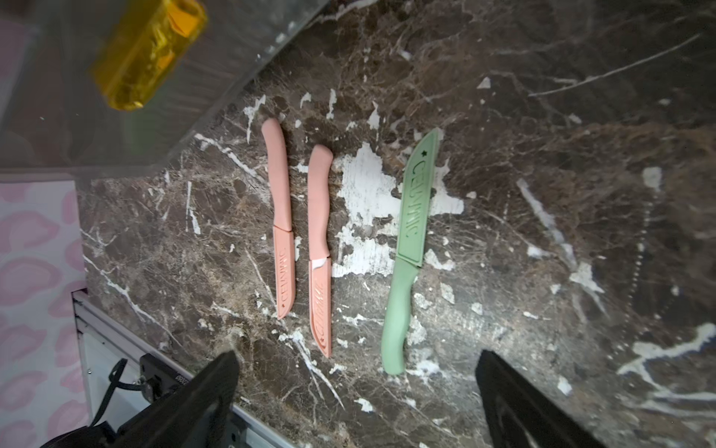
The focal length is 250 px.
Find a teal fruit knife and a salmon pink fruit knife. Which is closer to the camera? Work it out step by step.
Teal fruit knife: at (421, 164), depth ~ 16.9 cm
Salmon pink fruit knife: at (272, 133), depth ~ 20.7 cm
Comparison: 16.9 < 20.7
Closer to the camera: teal fruit knife
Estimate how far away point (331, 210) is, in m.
0.207
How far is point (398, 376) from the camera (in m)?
0.206
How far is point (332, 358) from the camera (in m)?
0.231
